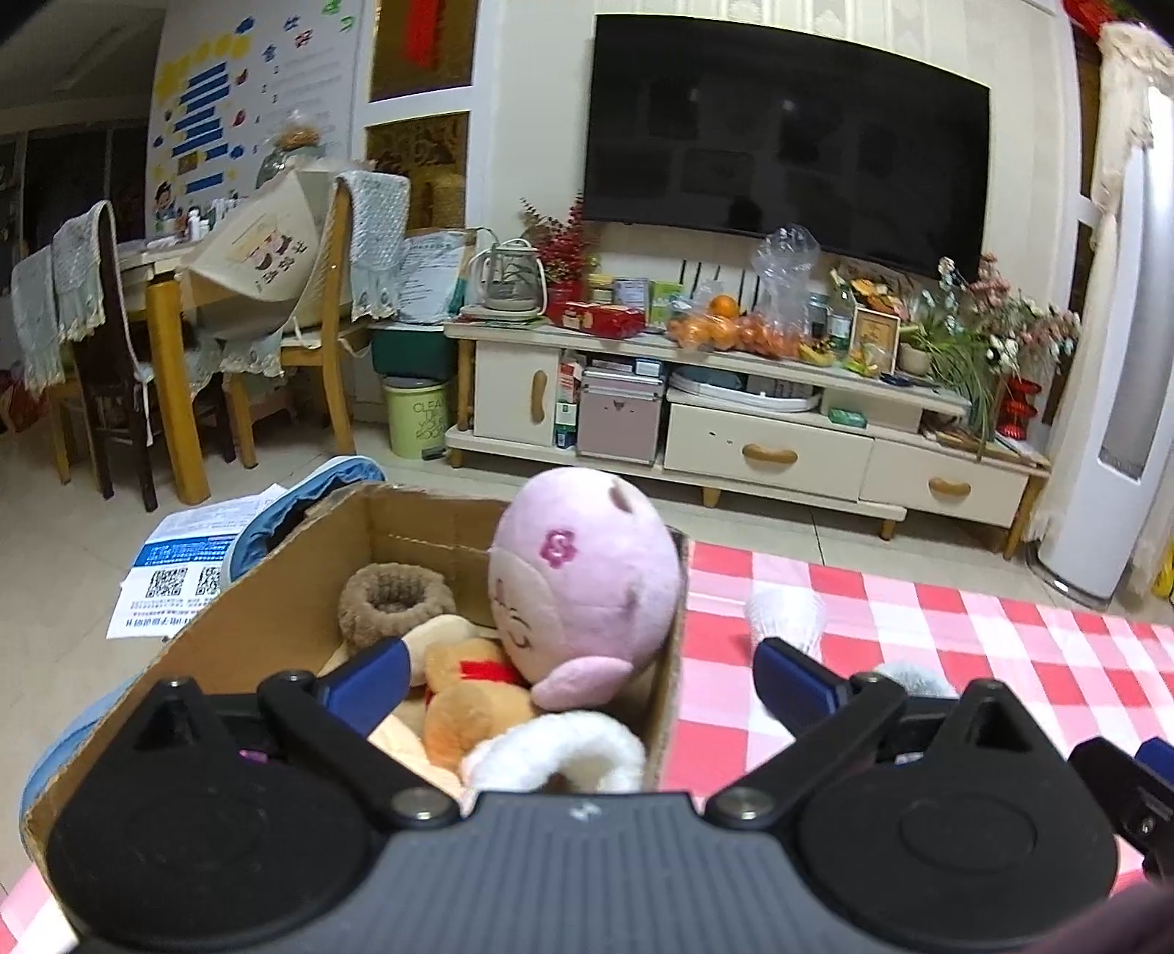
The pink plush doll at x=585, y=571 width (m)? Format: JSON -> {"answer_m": 0.084}
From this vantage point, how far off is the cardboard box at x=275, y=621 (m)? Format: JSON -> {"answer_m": 0.245}
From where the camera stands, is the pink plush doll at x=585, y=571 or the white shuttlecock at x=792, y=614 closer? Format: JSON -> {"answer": "pink plush doll"}
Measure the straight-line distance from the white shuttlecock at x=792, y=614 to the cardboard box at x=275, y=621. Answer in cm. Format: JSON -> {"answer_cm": 29.6}
